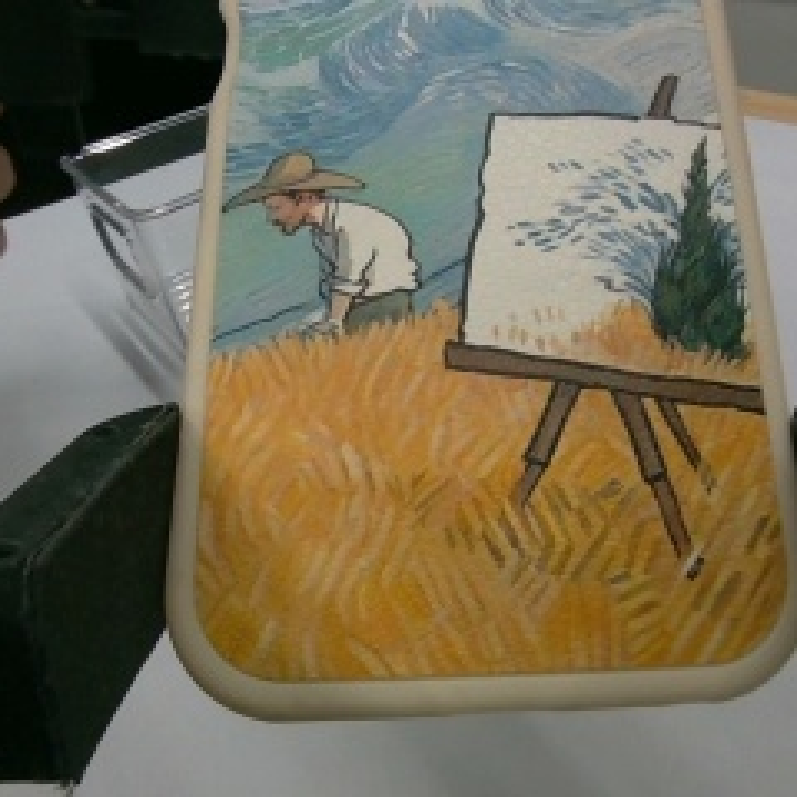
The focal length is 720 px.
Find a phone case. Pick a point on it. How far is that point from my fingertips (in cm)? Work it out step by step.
Where the fingertips would meet: pixel (474, 440), depth ~ 11.2 cm
Phone case: pixel (489, 516), depth ~ 8.2 cm
Forward = object depth - fingertip depth = 8.2 - 11.2 = -3.0 cm
Right of the fingertips ~ -0.1 cm
Down from the fingertips ~ 0.7 cm
Straight-line distance = sqrt(forward**2 + right**2 + down**2) = sqrt((-3.0)**2 + (-0.1)**2 + 0.7**2) = 3.1 cm
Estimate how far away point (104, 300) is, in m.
0.359
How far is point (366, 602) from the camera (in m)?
0.081
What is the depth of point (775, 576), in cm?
8.1
